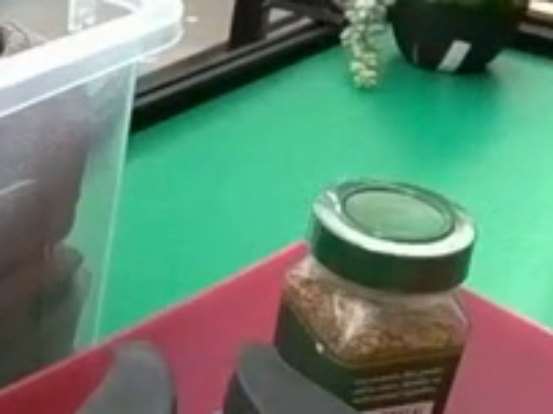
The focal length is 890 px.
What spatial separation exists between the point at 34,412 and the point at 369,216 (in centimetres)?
10.7

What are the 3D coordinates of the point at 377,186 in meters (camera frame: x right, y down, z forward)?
(0.027, -0.006, 0.259)

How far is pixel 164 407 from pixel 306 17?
0.70m

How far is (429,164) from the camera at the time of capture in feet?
1.80

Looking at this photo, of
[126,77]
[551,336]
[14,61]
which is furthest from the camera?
[551,336]

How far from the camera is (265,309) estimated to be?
0.31 meters

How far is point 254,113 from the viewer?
1.968ft

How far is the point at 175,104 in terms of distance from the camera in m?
0.59

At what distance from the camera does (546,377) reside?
29.6 centimetres

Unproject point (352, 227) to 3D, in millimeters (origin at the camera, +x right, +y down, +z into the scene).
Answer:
(19, 6, 244)

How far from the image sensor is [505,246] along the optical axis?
0.47 metres

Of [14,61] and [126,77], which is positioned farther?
[126,77]

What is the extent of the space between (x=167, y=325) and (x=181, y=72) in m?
0.37

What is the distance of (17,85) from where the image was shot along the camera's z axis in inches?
8.09

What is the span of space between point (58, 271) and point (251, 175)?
24.5cm

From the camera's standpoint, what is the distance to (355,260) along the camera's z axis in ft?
0.80

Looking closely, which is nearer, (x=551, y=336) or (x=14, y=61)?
(x=14, y=61)

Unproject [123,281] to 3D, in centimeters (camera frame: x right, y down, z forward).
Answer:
(-7.1, 3.5, 40.1)

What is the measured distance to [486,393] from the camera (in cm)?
31.0

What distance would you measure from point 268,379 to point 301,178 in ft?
1.39

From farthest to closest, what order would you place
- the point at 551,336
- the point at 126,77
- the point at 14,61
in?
1. the point at 551,336
2. the point at 126,77
3. the point at 14,61

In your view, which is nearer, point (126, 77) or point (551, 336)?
point (126, 77)

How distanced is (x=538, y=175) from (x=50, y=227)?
0.36m
